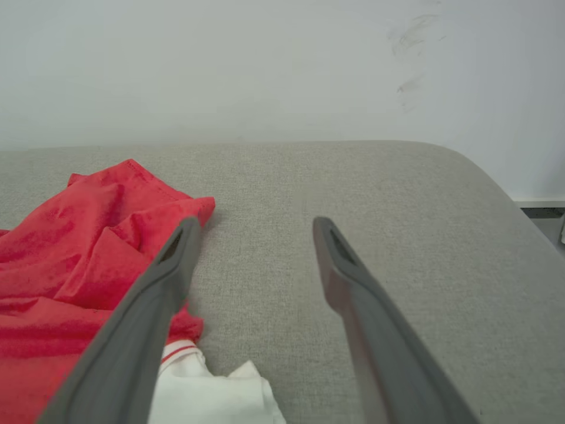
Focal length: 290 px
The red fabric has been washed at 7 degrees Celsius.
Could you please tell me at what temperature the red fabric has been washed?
The red fabric has been washed at 7 degrees Celsius.

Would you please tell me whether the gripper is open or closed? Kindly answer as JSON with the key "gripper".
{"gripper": "open"}

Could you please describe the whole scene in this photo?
A grey, speckled surface with a rounded far corner sits against a pale wall. Crumpled red fabric lies on its left side, with a piece of white fabric with a red stripe near the bottom. Two grey gripper fingers reach in from the bottom edge of the photo.

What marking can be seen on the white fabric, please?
A thin red stripe

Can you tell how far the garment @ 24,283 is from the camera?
Roughly 8.3 inches.

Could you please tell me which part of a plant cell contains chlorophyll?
Chlorophyll is found in the chloroplasts of a plant cell.

